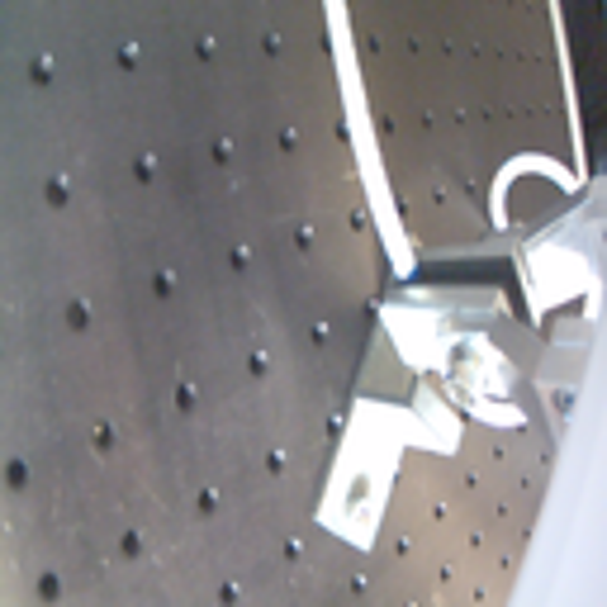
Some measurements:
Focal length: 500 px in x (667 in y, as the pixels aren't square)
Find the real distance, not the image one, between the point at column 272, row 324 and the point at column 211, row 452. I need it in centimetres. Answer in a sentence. From the point at column 272, row 324 to the point at column 211, row 452 it is 3.5 centimetres.
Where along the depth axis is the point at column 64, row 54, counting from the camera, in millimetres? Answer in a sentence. The point at column 64, row 54 has a depth from the camera of 116 millimetres.
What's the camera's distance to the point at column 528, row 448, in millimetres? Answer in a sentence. The range from the camera to the point at column 528, row 448 is 247 millimetres.
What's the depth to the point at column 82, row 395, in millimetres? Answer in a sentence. The depth of the point at column 82, row 395 is 118 millimetres.
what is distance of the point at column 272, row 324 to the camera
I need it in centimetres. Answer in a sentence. The range from the camera to the point at column 272, row 324 is 15.3 centimetres.
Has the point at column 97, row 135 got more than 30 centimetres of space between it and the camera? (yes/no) No.
